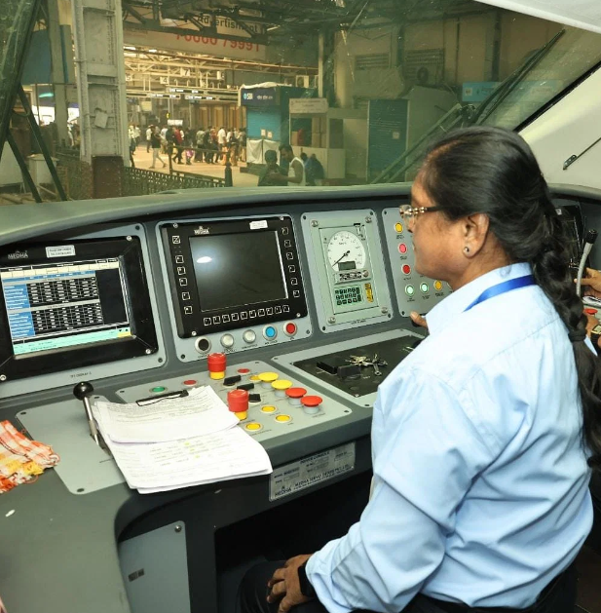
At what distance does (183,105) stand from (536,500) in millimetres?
3933

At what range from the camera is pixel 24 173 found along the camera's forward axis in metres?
4.11

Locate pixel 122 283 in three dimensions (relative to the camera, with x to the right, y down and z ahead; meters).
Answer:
(-0.47, -0.06, 1.57)

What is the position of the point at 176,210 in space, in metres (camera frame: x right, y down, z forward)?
(-0.32, -0.25, 1.57)

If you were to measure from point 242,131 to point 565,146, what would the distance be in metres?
2.35

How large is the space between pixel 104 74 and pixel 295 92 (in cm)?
136

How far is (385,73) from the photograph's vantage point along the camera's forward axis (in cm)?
372

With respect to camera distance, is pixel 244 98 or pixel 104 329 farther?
pixel 244 98

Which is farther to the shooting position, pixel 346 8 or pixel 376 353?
pixel 346 8

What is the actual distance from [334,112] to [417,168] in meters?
3.22

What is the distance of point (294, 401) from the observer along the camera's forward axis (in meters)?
1.44

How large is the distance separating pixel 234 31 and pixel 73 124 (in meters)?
1.38

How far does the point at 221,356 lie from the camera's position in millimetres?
1581

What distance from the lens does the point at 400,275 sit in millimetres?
2078

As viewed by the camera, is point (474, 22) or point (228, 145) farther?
point (228, 145)

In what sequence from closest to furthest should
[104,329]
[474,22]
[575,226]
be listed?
[104,329], [575,226], [474,22]

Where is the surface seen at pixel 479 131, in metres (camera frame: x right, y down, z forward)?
(0.29, -0.29, 0.98)

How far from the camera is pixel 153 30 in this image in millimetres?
4004

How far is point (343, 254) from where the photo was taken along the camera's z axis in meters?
1.95

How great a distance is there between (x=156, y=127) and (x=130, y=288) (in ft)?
10.1

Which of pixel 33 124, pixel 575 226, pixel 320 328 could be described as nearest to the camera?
pixel 320 328

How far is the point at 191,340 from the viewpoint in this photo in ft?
5.43

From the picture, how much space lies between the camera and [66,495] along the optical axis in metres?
1.05
